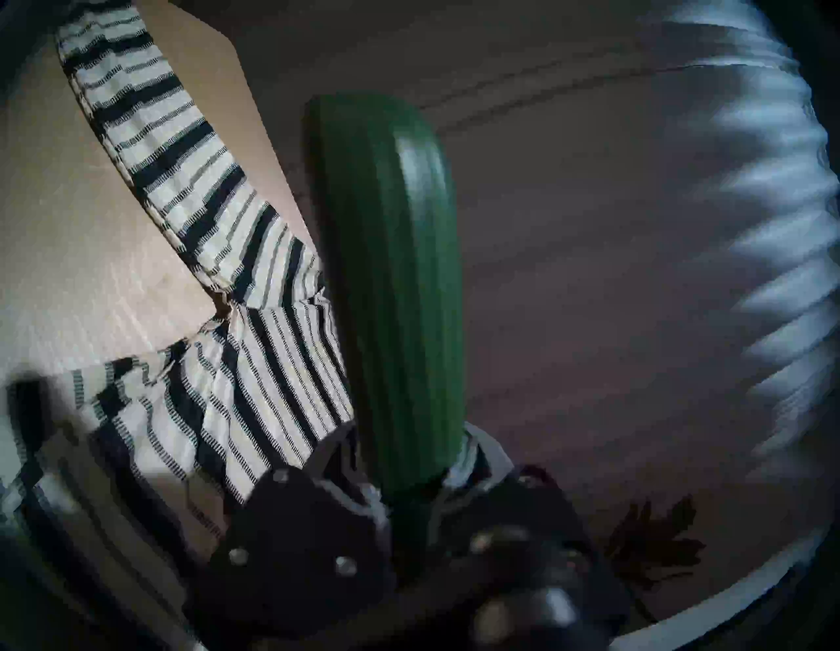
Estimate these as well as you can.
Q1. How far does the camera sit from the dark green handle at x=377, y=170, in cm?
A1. The depth is 5.4 centimetres.

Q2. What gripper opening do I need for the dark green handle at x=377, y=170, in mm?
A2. I'd say 27 millimetres.

